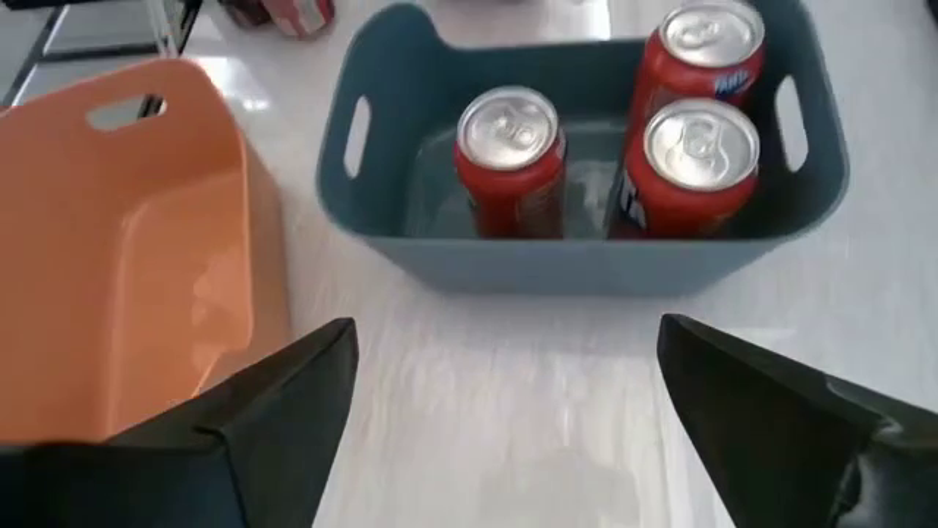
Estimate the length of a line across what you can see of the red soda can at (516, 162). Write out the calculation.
True span ≈ 5.9 cm
Edge pixels: (456, 162), (563, 162)
Span in pixels = 563 − 456 = 107 px
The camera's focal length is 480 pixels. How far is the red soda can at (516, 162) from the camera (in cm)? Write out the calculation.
Depth = focal length × true span ÷ span in pixels = 480 × 5.9 ÷ 107 = 26.5 cm
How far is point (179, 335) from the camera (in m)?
0.39
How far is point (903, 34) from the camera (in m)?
0.39
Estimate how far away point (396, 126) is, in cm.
36.5
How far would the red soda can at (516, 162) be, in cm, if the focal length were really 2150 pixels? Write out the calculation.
Depth = focal length × true span ÷ span in pixels = 2150 × 5.9 ÷ 107 = 118.6 cm
